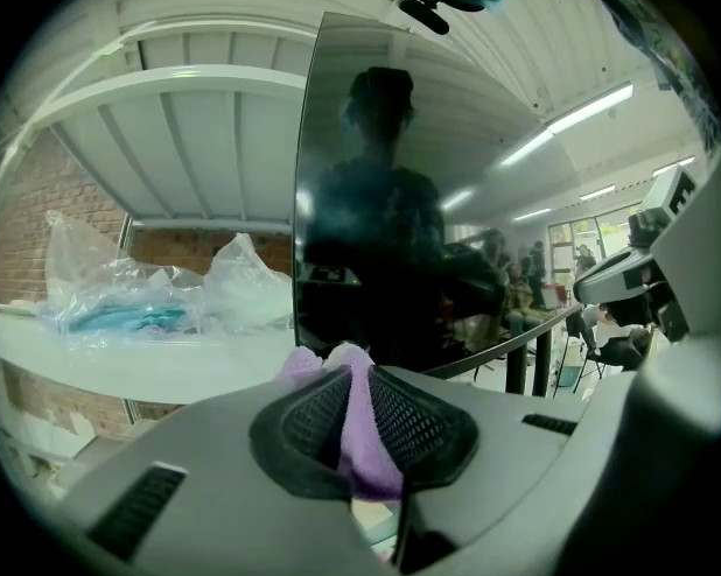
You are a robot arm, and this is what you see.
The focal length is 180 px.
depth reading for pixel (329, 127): 10.4 cm
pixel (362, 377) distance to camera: 10.8 cm
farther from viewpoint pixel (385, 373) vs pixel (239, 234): Pixel (239, 234)
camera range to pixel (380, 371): 9.9 cm
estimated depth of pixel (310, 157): 10.3 cm
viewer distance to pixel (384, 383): 9.1 cm
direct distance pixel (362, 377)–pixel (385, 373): 2.0 cm
